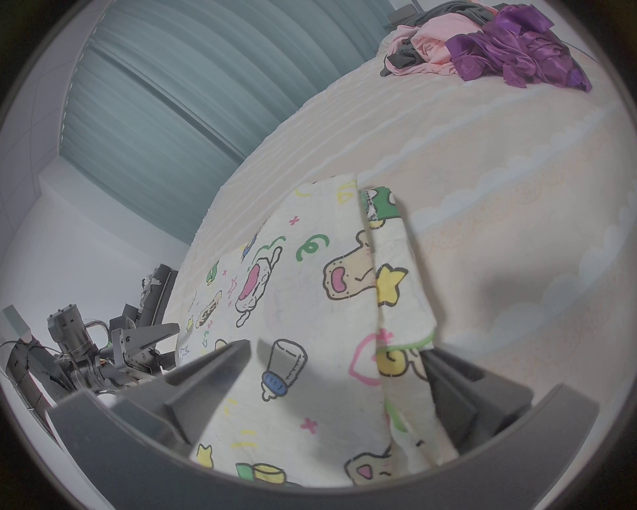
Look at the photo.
Between the point at [361, 151] and the point at [260, 238], what's closest to the camera?
Answer:
The point at [260, 238]
Between the point at [260, 238] and the point at [163, 255], how far is it (cm)?
Answer:
Approx. 253.5cm
what depth is the point at [441, 288] at
I need it in cm.
Answer:
Approx. 7.6cm
